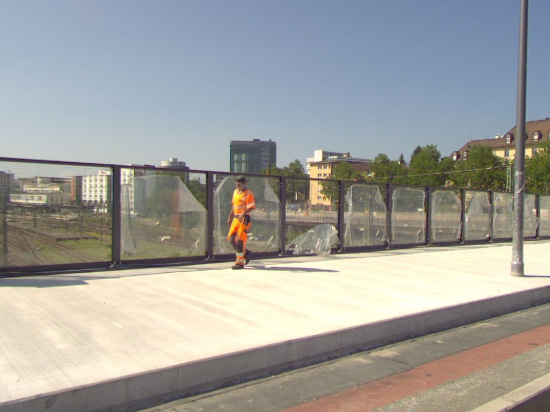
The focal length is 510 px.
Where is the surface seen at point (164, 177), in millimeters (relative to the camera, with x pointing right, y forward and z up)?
(-2160, 9969, 537)

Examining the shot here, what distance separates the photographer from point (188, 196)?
10.3m

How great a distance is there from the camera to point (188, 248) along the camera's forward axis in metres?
10.1

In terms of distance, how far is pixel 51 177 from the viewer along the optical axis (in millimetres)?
8752

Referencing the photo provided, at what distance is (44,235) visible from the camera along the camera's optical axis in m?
8.66

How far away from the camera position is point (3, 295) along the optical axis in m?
6.68

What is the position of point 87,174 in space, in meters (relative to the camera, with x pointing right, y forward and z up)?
(-3.34, 9.11, 0.55)

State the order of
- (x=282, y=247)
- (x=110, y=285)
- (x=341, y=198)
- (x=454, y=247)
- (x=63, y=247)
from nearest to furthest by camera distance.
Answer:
(x=110, y=285)
(x=63, y=247)
(x=282, y=247)
(x=341, y=198)
(x=454, y=247)

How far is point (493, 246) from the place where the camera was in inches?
618

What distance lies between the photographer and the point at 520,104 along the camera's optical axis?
9.94 m

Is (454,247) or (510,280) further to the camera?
(454,247)

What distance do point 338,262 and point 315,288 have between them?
2913mm

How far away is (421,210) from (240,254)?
25.7 ft

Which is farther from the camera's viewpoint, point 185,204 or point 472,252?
point 472,252

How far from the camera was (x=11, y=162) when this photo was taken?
8242mm

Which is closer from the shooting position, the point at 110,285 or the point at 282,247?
the point at 110,285

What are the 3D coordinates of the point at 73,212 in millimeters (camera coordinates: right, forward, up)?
(-3463, 8818, -115)

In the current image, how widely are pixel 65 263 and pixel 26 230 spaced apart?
857mm

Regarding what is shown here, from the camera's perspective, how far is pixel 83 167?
358 inches

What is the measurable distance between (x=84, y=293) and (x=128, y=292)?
0.58 m

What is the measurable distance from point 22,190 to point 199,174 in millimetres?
3383

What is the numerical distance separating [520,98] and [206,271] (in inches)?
272

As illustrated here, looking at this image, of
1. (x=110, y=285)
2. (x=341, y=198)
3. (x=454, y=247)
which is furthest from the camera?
(x=454, y=247)
